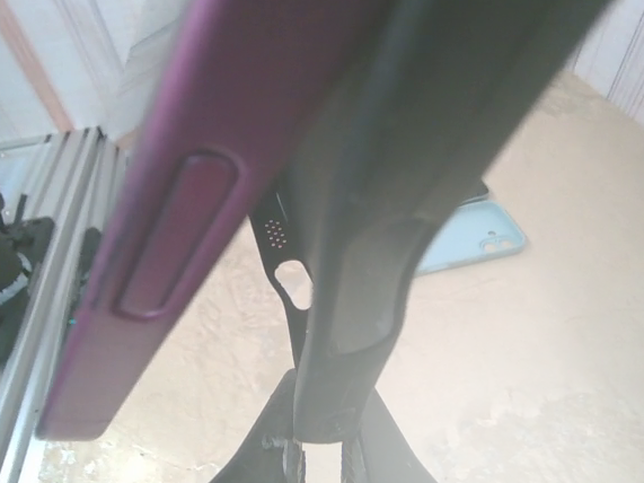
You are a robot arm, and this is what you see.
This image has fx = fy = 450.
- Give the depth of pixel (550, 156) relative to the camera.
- about 55.2cm
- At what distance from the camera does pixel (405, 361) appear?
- about 37.8cm
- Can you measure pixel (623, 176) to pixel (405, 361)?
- about 35.8cm
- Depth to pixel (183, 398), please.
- about 37.3cm
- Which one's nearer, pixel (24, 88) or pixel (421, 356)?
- pixel (421, 356)
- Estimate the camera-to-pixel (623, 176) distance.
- about 51.4cm
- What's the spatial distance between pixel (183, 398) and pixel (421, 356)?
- about 20.5cm
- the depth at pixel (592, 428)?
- about 32.8cm
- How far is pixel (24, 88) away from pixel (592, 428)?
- about 79.9cm
